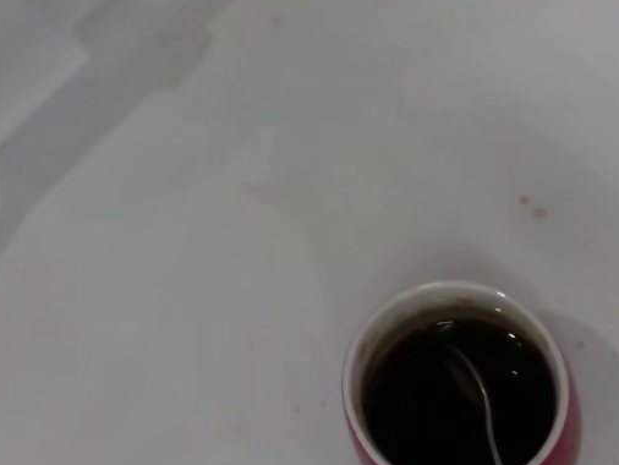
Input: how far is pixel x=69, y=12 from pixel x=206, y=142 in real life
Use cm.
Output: I get 16.3 cm.
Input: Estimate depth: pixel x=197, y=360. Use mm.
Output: Maybe 380 mm.
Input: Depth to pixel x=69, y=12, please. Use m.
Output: The camera is 0.520 m from pixel x=69, y=12.
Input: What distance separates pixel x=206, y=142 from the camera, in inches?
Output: Maybe 17.3 in.
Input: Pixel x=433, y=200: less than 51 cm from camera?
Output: yes
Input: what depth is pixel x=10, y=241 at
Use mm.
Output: Pixel x=10, y=241 sits about 445 mm away.
